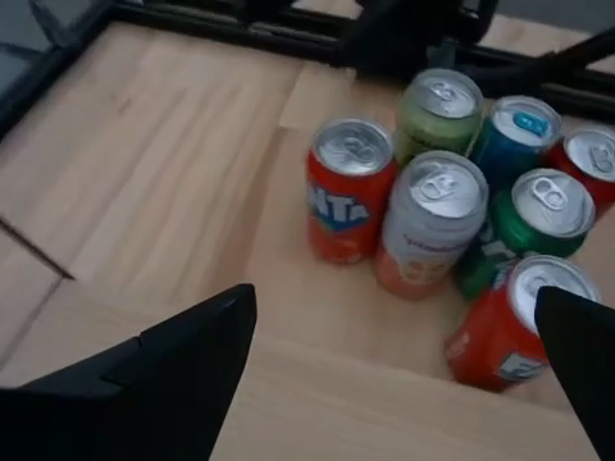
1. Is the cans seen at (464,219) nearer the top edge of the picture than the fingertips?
Yes.
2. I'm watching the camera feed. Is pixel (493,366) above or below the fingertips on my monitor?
In the picture, pixel (493,366) is below the fingertips.
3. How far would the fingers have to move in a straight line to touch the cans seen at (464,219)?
The cans seen at (464,219) are 165 mm away.
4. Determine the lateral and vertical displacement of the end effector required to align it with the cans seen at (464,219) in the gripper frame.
You'd move 53 mm right and 26 mm down.
